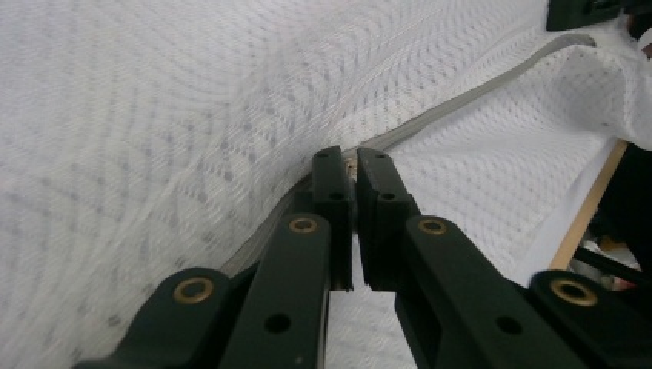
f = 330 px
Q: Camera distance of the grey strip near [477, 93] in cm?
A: 17.9
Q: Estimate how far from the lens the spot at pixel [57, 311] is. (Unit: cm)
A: 8.4
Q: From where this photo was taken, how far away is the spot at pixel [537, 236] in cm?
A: 19.3
